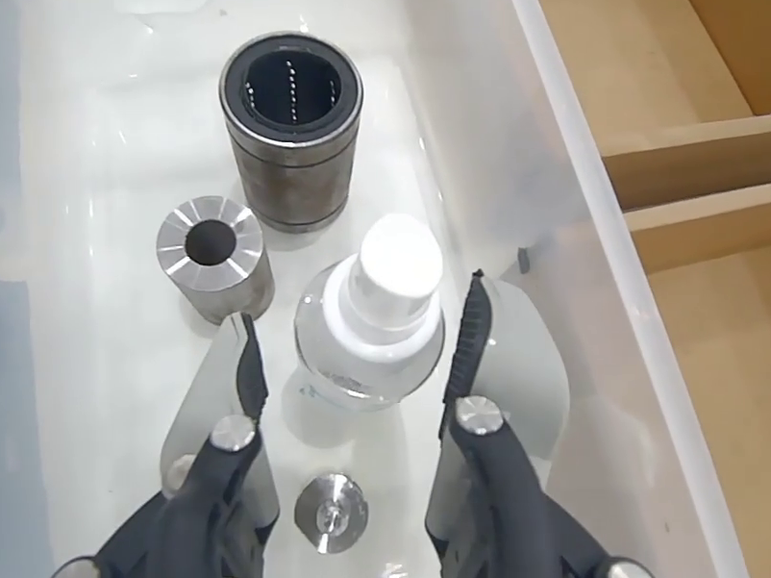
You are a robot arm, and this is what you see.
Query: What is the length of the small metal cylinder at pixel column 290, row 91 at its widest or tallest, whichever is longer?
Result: I'd put the small metal cylinder at pixel column 290, row 91 at 79 mm.
